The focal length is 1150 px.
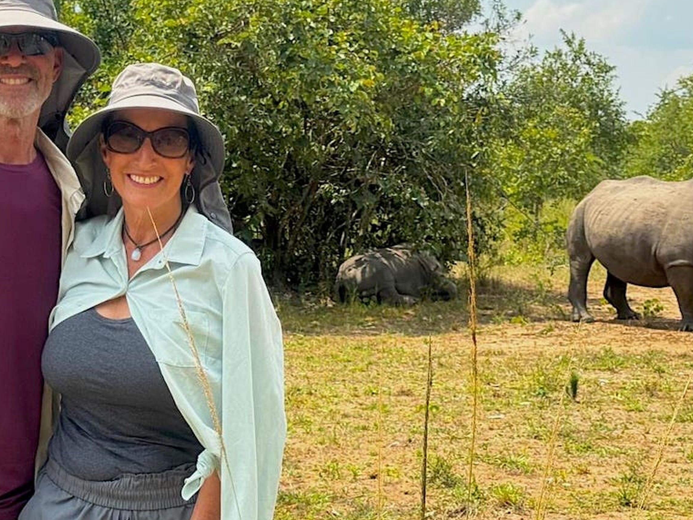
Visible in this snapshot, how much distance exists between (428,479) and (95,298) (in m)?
4.27

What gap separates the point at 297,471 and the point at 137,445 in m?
4.38

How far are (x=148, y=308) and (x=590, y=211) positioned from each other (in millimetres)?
12194

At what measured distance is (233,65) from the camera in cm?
1333

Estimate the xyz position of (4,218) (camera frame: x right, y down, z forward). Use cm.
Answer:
(-74, -9, 245)

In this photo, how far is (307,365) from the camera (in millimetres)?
9894

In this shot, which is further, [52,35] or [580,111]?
[580,111]

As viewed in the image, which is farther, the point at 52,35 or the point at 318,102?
the point at 318,102

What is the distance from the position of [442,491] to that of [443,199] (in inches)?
331

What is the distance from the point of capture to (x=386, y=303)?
45.4ft

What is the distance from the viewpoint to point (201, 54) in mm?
13348

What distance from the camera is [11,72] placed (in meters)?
2.49

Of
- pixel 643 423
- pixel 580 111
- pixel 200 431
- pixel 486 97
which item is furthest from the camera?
pixel 580 111

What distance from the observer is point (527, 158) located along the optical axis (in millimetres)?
17693

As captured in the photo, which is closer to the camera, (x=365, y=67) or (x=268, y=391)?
(x=268, y=391)

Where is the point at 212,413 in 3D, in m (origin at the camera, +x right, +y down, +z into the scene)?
(-0.27, 0.30, 2.28)

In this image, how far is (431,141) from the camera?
46.8 feet

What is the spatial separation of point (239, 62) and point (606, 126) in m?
16.8

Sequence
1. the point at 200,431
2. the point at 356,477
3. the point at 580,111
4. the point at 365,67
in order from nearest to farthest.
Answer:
1. the point at 200,431
2. the point at 356,477
3. the point at 365,67
4. the point at 580,111

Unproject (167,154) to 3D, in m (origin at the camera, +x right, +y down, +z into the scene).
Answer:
(-0.40, -0.23, 2.52)

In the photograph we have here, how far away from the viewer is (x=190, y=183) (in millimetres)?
2650

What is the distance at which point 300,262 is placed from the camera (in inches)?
606

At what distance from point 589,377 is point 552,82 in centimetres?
1819
